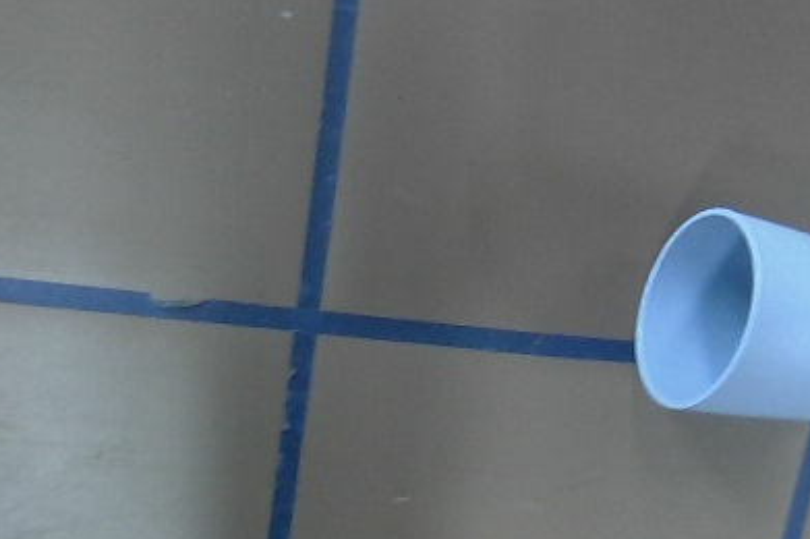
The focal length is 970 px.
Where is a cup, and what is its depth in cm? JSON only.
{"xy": [767, 320], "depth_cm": 34.0}
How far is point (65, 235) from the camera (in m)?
0.375
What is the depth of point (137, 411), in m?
0.396
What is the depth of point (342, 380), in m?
0.404
